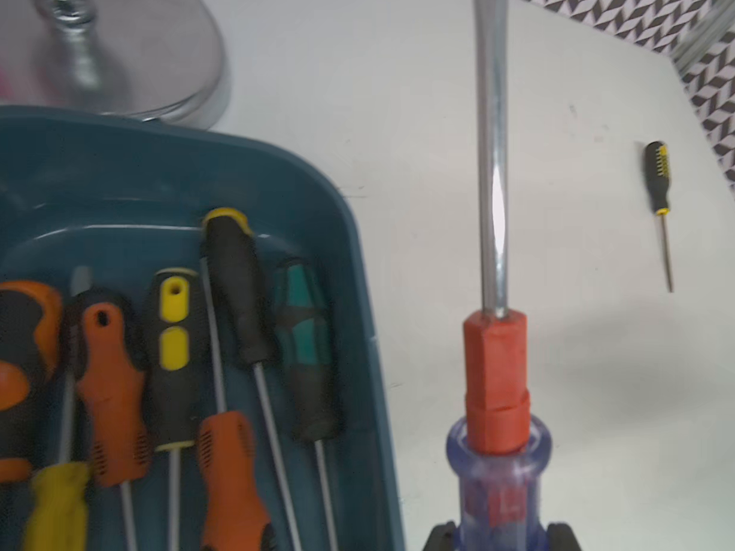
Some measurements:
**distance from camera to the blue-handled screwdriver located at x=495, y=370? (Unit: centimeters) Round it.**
Depth: 7 cm.

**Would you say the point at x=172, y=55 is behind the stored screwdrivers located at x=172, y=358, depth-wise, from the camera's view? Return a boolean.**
true

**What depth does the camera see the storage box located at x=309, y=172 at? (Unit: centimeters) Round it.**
24 cm.

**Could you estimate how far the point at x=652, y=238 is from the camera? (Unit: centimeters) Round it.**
Looks like 41 cm.

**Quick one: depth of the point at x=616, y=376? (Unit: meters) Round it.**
0.32 m from the camera.

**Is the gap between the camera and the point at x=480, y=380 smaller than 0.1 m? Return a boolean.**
true

